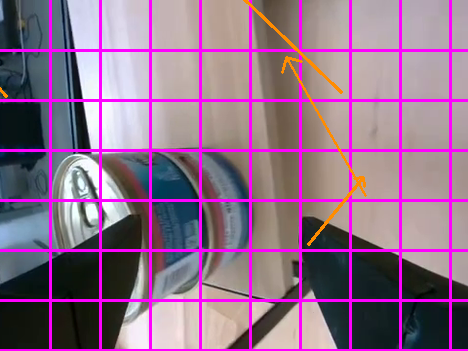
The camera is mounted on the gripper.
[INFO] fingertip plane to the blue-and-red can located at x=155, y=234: 2cm
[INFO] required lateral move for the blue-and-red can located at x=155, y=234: left
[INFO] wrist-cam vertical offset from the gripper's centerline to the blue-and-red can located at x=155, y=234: down by 1cm
